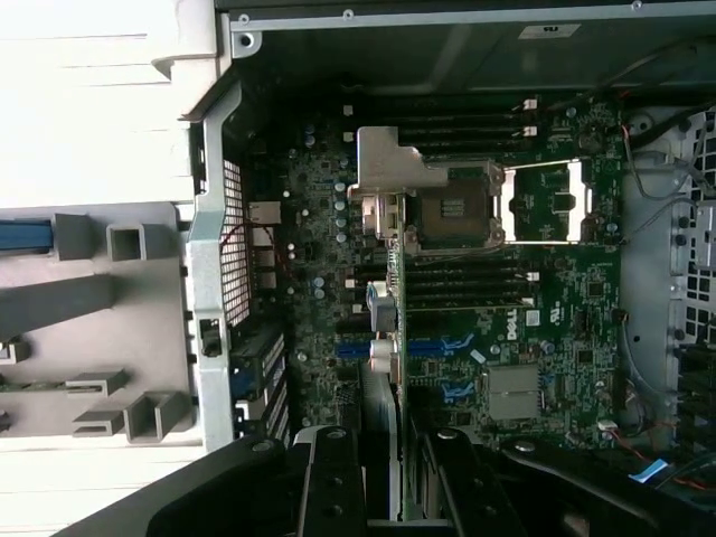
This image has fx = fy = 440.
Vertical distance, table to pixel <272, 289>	0.02m
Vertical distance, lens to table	0.38m
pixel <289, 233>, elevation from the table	0.02m
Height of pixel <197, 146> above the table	0.15m
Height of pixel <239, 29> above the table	0.17m
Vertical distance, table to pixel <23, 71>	0.00m
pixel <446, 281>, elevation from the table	0.02m
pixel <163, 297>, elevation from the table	0.00m
